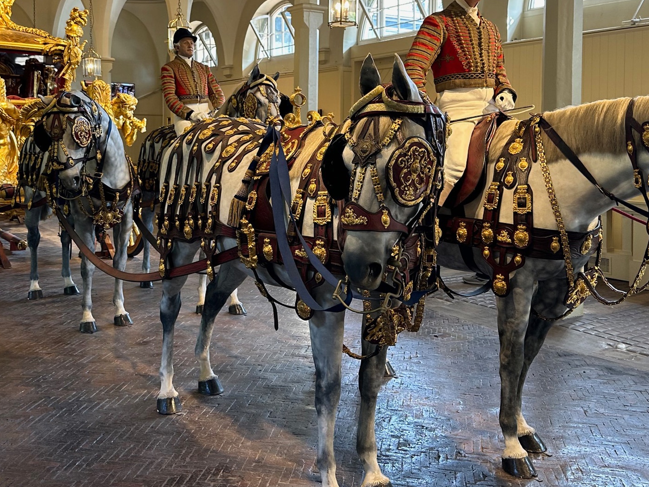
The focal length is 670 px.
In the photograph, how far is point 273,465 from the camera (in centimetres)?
362

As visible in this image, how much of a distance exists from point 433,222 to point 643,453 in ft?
6.41

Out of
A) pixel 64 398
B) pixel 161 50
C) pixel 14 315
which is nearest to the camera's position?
pixel 64 398

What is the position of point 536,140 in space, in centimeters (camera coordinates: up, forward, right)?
(54, 346, 111)

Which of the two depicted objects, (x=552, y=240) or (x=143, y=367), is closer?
(x=552, y=240)

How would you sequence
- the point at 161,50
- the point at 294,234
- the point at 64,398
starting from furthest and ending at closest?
the point at 161,50 → the point at 64,398 → the point at 294,234

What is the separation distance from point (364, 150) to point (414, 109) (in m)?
0.23

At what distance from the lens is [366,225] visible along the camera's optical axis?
8.10ft

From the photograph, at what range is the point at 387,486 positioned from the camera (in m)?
3.24

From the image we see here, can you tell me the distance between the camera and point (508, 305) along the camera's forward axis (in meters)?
3.46

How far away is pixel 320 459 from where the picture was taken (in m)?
3.09

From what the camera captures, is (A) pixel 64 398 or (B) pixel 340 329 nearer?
(B) pixel 340 329

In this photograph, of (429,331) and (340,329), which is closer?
(340,329)

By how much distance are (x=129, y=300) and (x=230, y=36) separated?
1442 cm

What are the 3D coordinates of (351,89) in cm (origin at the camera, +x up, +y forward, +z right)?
(368, 1585, 64)

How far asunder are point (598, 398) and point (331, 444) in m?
2.33

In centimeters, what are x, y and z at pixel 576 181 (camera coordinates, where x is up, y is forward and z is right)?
(31, 329, 126)

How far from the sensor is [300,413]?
14.2 ft

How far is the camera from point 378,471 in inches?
129

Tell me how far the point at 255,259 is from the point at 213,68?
1903cm

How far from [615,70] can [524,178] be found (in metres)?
7.53

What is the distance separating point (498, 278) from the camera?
3.45 m

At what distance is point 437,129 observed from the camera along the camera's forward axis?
2543 millimetres
